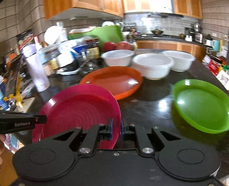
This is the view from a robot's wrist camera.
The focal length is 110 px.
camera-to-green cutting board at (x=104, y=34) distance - 25.7 in.
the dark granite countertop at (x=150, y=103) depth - 9.4 in.
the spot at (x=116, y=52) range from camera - 17.8 in.
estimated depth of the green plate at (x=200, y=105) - 7.9 in.
